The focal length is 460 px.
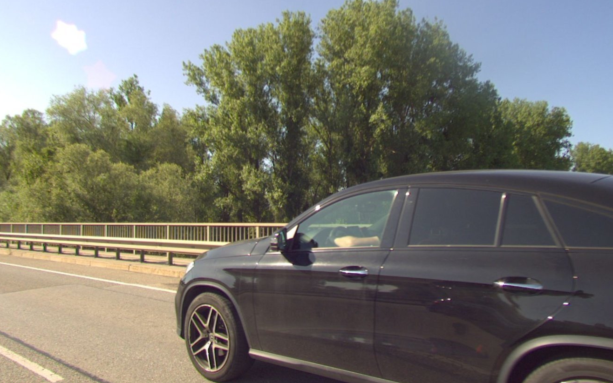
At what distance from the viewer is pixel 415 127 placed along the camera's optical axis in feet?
197

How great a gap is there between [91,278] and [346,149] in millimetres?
47084

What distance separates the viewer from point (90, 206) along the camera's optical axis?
26.8 meters

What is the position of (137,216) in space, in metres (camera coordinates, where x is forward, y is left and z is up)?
(25.11, 9.26, -1.33)

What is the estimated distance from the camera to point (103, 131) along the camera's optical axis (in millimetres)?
40152

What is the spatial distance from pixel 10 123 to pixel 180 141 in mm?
23368

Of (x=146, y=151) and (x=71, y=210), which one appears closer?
(x=71, y=210)

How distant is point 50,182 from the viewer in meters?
25.0

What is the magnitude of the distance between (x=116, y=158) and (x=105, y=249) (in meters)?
33.8

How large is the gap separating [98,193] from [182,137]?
2039cm

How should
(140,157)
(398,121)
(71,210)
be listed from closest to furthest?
(71,210) < (140,157) < (398,121)

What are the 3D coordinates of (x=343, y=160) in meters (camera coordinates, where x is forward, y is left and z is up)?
(56.36, -4.49, 3.57)

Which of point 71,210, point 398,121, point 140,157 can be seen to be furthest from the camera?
point 398,121

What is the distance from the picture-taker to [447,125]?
5380cm

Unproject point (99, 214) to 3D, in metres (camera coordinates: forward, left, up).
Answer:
(26.42, 11.96, -1.27)

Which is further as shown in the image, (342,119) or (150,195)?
(342,119)

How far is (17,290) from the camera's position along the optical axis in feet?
31.5

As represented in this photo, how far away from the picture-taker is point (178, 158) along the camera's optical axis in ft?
137

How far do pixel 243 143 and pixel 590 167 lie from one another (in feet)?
206

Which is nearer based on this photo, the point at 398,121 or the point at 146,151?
the point at 146,151

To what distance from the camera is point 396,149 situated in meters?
56.8

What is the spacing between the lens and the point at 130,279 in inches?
431

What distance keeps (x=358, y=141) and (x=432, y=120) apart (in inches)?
376
